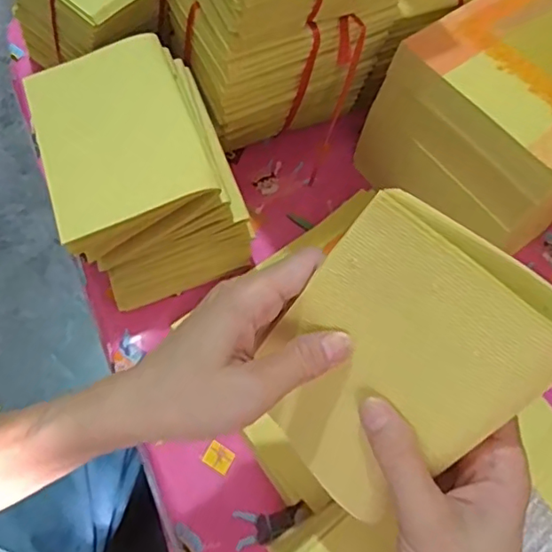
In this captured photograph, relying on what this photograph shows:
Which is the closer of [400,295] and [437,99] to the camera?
[400,295]

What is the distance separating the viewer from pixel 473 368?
0.877 ft

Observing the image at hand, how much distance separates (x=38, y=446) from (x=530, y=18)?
481 millimetres

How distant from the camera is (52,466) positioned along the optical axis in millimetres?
291

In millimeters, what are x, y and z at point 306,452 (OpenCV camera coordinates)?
(15, 95, 343)

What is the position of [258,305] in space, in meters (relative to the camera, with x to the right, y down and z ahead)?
(-0.010, 0.012, 0.281)

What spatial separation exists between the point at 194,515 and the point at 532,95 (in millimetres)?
399

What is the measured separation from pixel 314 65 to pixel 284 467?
32.5cm

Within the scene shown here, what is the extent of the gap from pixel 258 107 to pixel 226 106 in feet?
0.118

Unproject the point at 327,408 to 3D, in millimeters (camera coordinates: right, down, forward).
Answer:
(26, 68, 328)

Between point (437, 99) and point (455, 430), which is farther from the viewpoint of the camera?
point (437, 99)

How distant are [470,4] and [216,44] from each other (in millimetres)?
222

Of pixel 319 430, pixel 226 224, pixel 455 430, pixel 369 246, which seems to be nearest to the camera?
pixel 369 246

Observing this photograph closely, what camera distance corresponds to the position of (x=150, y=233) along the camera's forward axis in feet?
1.385

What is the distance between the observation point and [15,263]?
4.118ft

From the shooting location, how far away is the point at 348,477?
33.5 centimetres

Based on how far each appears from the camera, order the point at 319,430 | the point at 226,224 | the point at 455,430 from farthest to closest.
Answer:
the point at 226,224 → the point at 319,430 → the point at 455,430

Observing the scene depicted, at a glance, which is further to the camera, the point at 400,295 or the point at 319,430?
the point at 319,430

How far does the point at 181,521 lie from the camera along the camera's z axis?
17.27 inches

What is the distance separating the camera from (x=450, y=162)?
47.9 cm

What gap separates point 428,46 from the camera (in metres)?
0.440

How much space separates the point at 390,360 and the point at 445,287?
0.170ft

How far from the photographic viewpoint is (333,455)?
0.336 meters
